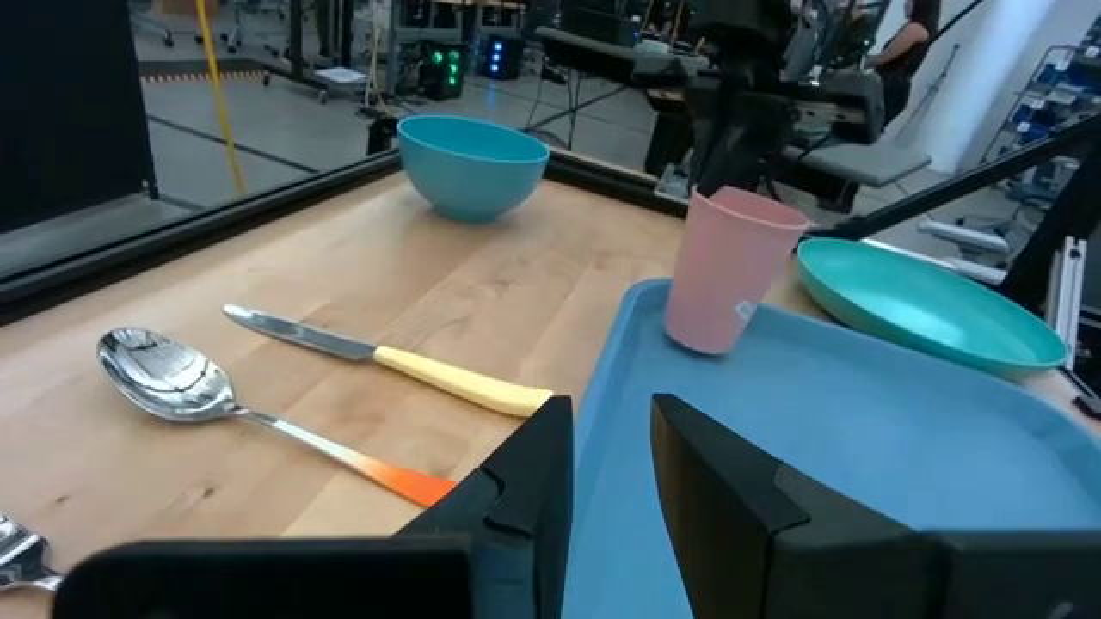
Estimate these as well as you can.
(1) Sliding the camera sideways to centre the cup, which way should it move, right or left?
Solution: Right.
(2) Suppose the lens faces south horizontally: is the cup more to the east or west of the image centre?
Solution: West.
